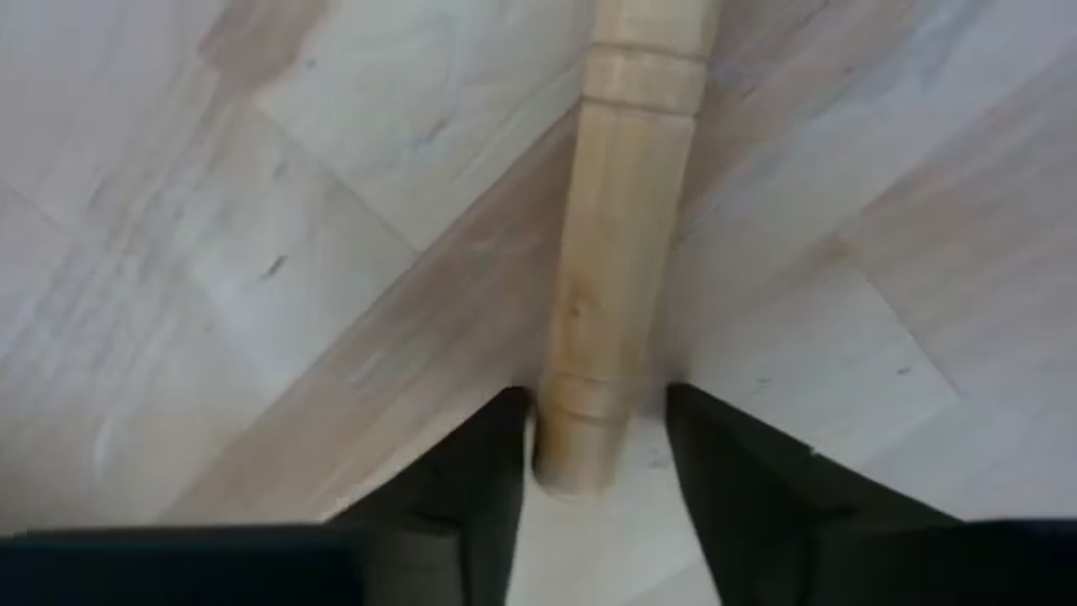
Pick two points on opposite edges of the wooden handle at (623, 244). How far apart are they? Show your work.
True span ≈ 1.5 cm
Edges: (562, 234), (666, 252)
Span in pixels = √((666 − 562)² + (252 − 234)²) = 106 px
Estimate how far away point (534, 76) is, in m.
0.079
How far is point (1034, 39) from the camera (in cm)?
7.3
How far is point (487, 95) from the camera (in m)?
0.080
